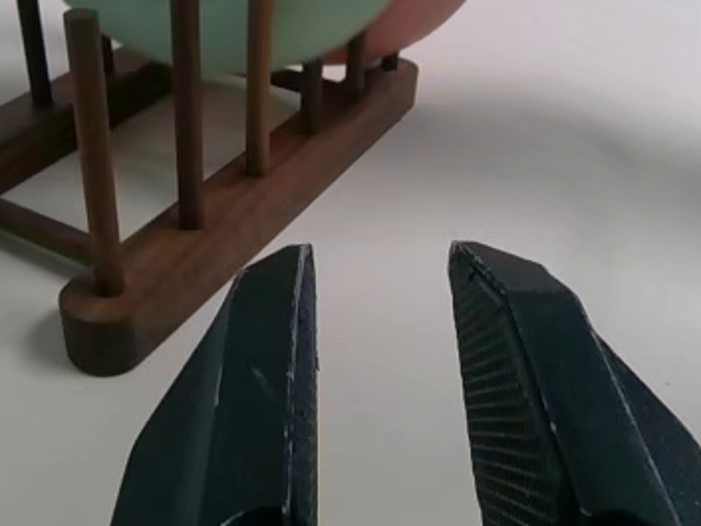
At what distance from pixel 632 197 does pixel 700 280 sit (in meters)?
0.052

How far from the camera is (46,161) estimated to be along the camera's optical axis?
0.306m

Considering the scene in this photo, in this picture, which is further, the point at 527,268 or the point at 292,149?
the point at 292,149

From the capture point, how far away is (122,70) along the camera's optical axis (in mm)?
345

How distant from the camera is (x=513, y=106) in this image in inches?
14.98

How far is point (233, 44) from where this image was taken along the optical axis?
269 mm

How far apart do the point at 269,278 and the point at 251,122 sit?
0.618 feet

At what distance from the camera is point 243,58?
0.271 m

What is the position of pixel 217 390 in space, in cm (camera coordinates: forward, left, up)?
(7.0, 1.2, -1.1)

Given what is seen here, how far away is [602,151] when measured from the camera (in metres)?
0.349

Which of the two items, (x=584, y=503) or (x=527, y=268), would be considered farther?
(x=527, y=268)

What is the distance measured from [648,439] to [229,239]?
20.4cm

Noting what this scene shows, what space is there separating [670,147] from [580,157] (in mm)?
46

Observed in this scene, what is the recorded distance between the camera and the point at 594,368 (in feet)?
0.240

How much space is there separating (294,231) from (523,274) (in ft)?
0.672

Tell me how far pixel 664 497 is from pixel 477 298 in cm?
3.1

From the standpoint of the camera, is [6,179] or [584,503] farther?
[6,179]

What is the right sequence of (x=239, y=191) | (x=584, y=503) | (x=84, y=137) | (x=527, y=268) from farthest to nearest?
(x=239, y=191)
(x=84, y=137)
(x=527, y=268)
(x=584, y=503)

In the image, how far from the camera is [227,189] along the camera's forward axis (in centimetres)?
27.3

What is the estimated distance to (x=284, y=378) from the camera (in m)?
0.070

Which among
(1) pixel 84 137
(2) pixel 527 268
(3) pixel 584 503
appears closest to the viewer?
(3) pixel 584 503

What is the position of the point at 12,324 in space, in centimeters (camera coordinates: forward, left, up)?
(23.5, 10.2, -1.9)

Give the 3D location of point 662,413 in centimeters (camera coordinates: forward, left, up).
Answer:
(7.1, -2.7, -1.3)
